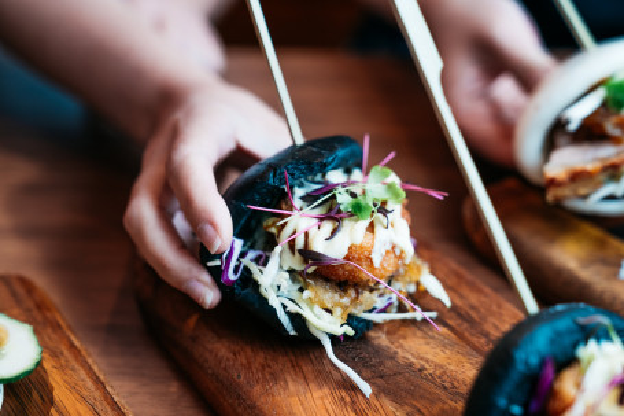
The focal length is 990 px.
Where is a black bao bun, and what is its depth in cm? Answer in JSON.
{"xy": [270, 197], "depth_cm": 44.4}
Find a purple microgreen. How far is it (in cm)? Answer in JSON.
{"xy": [338, 261], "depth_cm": 43.1}
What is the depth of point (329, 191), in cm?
45.2
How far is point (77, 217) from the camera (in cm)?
57.2
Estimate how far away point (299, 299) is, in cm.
44.0
